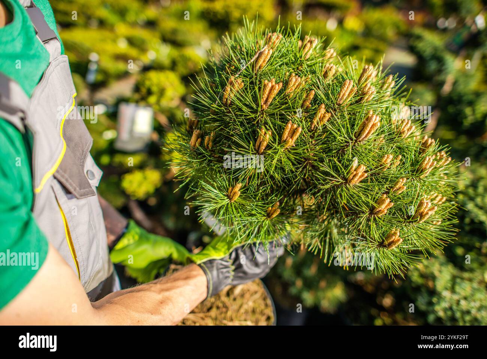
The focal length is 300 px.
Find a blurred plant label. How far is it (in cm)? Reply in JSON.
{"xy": [133, 126], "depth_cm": 125.6}
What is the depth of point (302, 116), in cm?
49.6
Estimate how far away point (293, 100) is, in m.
0.49
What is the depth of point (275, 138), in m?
0.49
